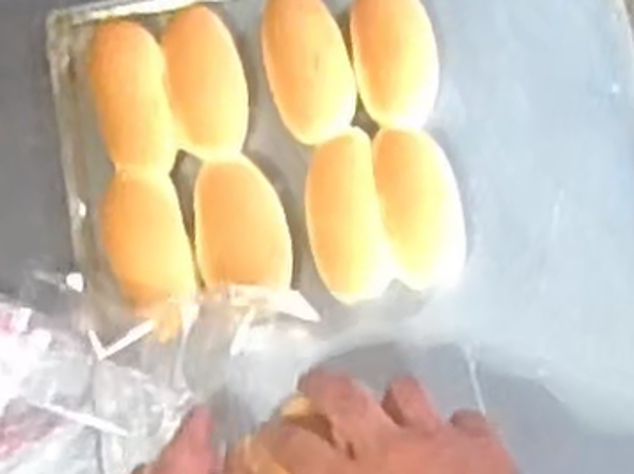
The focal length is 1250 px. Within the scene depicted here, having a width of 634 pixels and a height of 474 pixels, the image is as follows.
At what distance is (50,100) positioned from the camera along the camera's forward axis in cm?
68.8

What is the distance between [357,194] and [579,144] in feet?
0.401

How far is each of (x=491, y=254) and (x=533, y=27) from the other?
12.6 cm

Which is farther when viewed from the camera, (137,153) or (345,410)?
(137,153)

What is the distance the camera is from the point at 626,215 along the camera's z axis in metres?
0.643

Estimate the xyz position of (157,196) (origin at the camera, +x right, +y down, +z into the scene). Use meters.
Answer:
(-0.082, -0.021, 0.653)

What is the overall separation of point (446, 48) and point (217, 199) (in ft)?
0.483

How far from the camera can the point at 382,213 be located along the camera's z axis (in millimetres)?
637

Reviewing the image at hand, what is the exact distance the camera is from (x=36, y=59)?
2.289ft

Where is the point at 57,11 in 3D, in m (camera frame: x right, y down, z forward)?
(-0.140, -0.123, 0.689)

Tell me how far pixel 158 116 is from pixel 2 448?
0.609 feet

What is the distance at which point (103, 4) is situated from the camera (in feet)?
2.259

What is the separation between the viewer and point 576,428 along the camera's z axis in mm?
637

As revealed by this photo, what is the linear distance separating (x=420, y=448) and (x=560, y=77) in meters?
0.229

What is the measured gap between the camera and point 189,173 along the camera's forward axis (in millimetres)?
658

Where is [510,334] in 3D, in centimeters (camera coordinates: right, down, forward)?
(10.0, 5.1, 64.0)

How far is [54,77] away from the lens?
2.255 feet

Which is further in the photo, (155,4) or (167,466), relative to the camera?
(155,4)

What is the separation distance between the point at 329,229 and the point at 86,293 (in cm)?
12.9

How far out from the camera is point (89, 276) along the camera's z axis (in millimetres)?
656

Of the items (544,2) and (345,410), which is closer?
(345,410)
